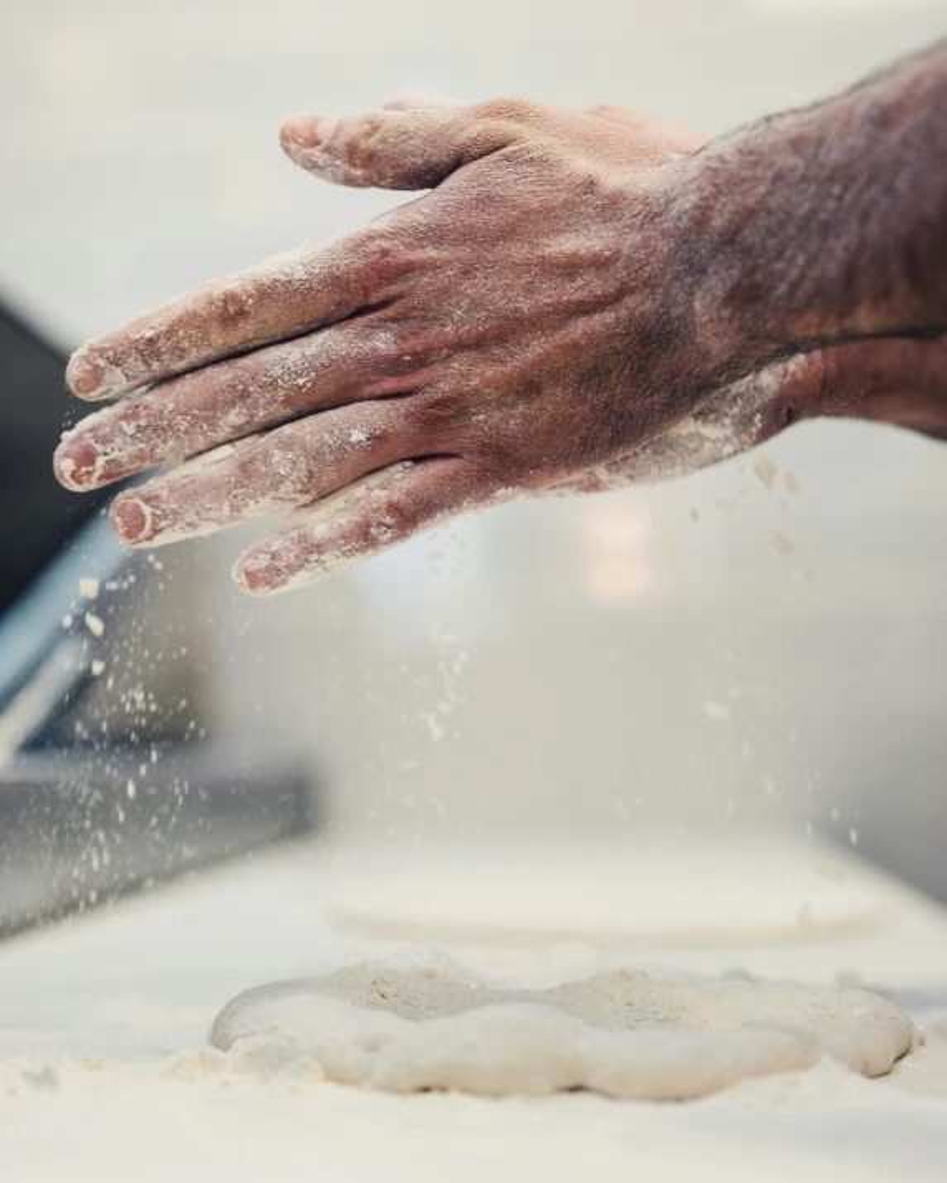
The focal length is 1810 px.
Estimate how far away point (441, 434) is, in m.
0.563
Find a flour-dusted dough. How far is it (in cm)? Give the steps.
Pixel: (558, 1033)
Edges: (216, 1028), (916, 1038)
Size in pixels = sqrt((916 - 216)**2 + (1038 - 1028)**2) = 700 px
Physical size ~ 20.5 cm
Distance from the camera = focal length * physical size / size in pixels = 1810 * 20.5 / 700 = 53.0 cm
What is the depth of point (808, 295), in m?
0.505
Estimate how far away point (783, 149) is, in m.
0.503
